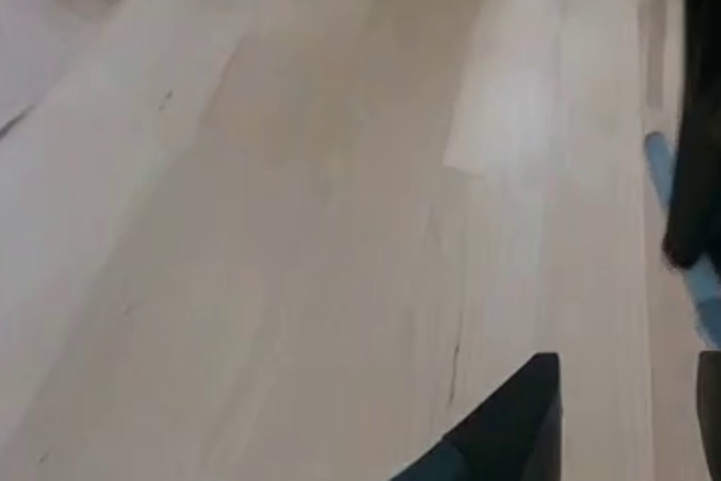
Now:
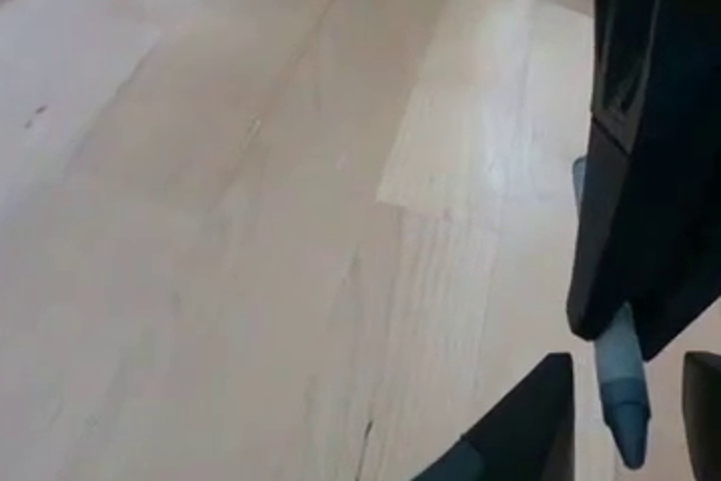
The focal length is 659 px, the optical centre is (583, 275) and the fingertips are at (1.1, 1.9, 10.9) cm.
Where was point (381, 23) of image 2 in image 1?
[432, 2]
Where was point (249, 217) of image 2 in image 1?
[344, 181]
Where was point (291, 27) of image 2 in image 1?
[355, 9]
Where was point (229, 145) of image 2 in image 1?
[321, 119]
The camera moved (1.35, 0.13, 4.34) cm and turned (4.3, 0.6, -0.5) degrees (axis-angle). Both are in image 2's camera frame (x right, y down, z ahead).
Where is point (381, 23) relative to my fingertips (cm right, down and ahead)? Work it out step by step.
Match in image 1: (432, 2)
Lens distortion: small
Corrected for the turn = (432, 2) rotated by (-4.3, -0.6, 0.5) degrees = (431, 56)
Disparity in x = 431 - 381 = 50 px
Pixels from centre = 431 - 583 = -152 px
Depth = (focal length × move right - pixels from centre × move ahead) / disparity = (659 × 1.35 - (-152) × 4.34) / 50 = (889.65 - (-659.68)) / 50 = 1549.33 / 50 = 31.0 cm
Right of the camera = (x - centre x) × depth / focal length = (381 - 583) × 31.0 / 659 = -9.5 cm
Down from the camera = (y - centre y) × depth / focal length = (23 - 275) × 31.0 / 659 = -11.9 cm
From the fingertips = (right, down, depth) - fingertips = (-9.5, -11.9, 31.0) - (1.1, 1.9, 10.9) = (-10.6, -13.8, 20.1) cm
Is that point where the fingertips would close? no
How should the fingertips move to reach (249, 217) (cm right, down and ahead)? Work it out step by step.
Match in image 1: (344, 181)
Lens distortion: small
Corrected for the turn = (344, 181) rotated by (-4.3, -0.6, 0.5) degrees = (339, 229)
Disparity in x = 339 - 249 = 90 px
Pixels from centre = 339 - 583 = -244 px
Depth = (focal length × move right - pixels from centre × move ahead) / disparity = (659 × 1.35 - (-244) × 4.34) / 90 = (889.65 - (-1058.96)) / 90 = 1948.61 / 90 = 21.7 cm
Right of the camera = (x - centre x) × depth / focal length = (249 - 583) × 21.7 / 659 = -11.0 cm
Down from the camera = (y - centre y) × depth / focal length = (217 - 275) × 21.7 / 659 = -1.9 cm
From the fingertips = (right, down, depth) - fingertips = (-11.0, -1.9, 21.7) - (1.1, 1.9, 10.9) = (-12.1, -3.8, 10.8) cm
Is that point where the fingertips would close? no
